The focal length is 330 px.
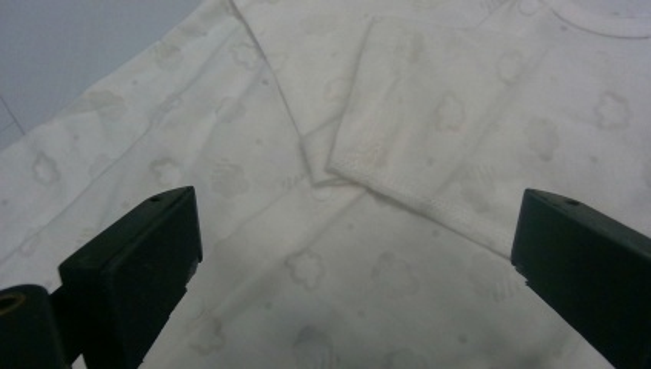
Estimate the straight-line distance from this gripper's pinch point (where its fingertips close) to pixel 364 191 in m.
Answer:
0.028

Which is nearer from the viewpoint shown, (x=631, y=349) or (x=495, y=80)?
(x=631, y=349)

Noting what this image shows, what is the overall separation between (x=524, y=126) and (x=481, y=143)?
0.81 inches

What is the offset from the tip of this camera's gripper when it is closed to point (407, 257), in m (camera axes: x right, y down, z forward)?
(0.023, 0.022, 0.018)

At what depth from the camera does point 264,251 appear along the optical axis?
134mm

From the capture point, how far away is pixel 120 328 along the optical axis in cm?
6.1

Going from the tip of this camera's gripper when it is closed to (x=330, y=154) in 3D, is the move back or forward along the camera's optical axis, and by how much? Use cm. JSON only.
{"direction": "forward", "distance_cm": 2.5}

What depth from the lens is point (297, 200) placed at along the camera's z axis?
0.459 feet

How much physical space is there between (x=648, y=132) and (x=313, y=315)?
0.152 m

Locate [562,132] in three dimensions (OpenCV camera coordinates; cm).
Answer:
(9.8, -2.1, 13.7)

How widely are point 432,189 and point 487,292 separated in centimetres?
4.3

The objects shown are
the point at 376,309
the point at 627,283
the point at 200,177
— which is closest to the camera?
the point at 627,283

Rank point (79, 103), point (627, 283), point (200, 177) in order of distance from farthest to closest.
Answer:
point (79, 103) → point (200, 177) → point (627, 283)

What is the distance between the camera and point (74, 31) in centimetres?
19.4

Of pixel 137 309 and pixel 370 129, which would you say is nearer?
pixel 137 309

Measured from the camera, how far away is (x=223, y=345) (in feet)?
0.414

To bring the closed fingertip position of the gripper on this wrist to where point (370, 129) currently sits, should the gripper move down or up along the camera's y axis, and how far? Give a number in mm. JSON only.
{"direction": "up", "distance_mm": 29}

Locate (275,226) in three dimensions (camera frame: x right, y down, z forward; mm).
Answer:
(-20, 18, 137)

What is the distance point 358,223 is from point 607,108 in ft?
0.377

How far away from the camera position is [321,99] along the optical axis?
0.155m

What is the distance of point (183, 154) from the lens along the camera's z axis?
154 millimetres

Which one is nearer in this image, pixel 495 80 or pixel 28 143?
pixel 495 80

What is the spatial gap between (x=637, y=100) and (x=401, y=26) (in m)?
0.105

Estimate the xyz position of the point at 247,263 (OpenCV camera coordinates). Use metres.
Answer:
(-0.031, 0.032, 0.133)

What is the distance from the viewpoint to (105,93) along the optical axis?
0.561ft

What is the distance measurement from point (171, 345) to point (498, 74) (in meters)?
0.175

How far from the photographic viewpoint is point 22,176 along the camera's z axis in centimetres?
16.3
